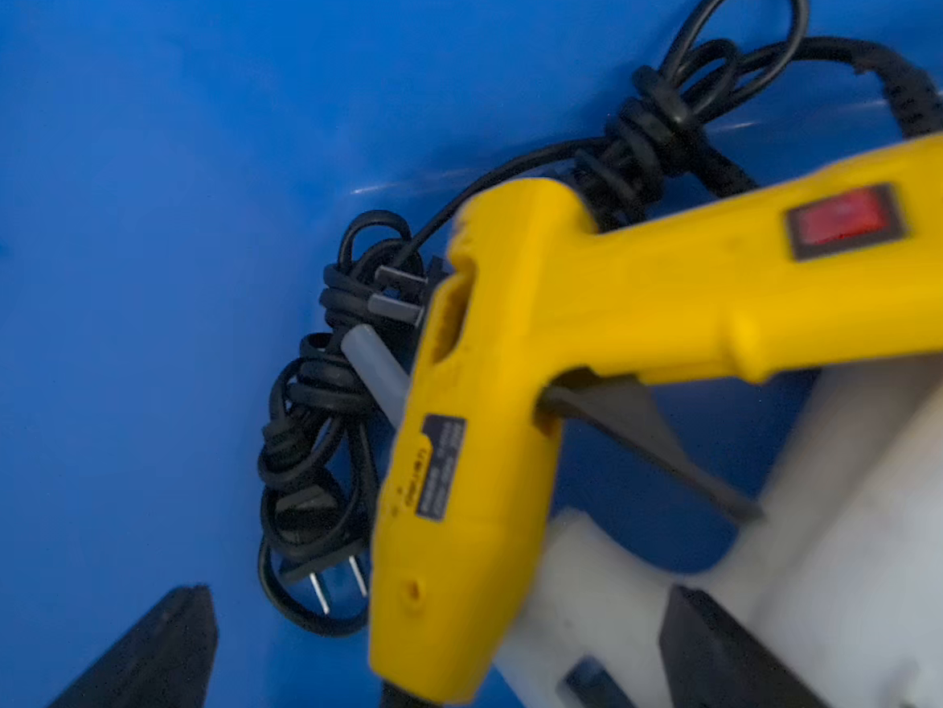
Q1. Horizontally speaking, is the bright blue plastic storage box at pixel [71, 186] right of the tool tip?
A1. no

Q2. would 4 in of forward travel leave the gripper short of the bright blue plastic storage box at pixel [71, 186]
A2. no

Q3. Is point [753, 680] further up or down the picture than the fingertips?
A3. down

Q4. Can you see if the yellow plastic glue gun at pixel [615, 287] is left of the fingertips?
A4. no

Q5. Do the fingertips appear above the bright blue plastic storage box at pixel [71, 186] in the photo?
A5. no

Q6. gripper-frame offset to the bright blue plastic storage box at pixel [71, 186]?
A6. 3.1 in to the left, 2.1 in up and 2.1 in forward

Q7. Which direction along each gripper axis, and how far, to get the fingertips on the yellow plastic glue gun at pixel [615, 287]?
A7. 1.2 in to the right, 1.9 in up and 0.7 in forward

